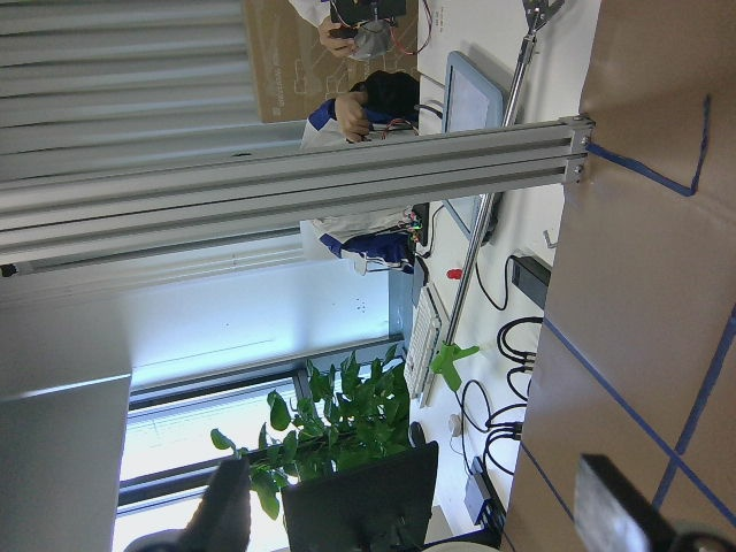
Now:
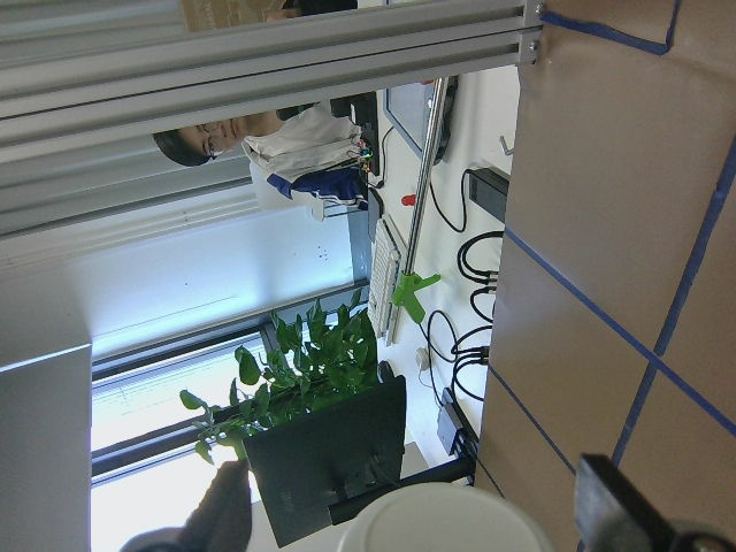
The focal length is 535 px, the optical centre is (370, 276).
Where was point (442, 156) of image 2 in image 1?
[488, 240]
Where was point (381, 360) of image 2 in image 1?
[413, 421]
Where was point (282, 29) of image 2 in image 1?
[367, 152]
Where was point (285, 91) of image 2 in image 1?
[364, 199]
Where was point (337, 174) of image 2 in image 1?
[385, 238]
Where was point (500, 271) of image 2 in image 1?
[537, 355]
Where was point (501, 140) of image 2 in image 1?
[545, 234]
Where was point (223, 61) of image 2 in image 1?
[318, 175]
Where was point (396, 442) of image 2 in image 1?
[423, 507]
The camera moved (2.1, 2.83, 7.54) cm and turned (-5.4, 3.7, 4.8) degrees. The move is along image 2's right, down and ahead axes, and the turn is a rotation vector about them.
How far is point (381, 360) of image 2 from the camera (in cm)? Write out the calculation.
Match in image 1: (413, 421)
Lens distortion: small
With the camera's turn undone = (413, 421) rotated by (5.4, -3.7, -4.8) degrees = (387, 365)
Shift in x = 387 − 381 = 6 px, too small to triangulate
Depth ≈ 169.5 cm
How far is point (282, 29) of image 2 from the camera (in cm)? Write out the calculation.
Match in image 1: (367, 152)
Lens distortion: small
With the camera's turn undone = (367, 152) rotated by (5.4, -3.7, -4.8) degrees = (319, 99)
Shift in y = 99 − 29 = 70 px
Pixels from centre = 99 − 276 = -177 px
Depth = (focal length × move down − pixels from centre × move ahead) ÷ shift = (535 × 2.83 − (-177) × 7.54) ÷ 70 = (1514.05 − (-1334.58)) ÷ 70 = 2848.63 ÷ 70 = 40.7 cm
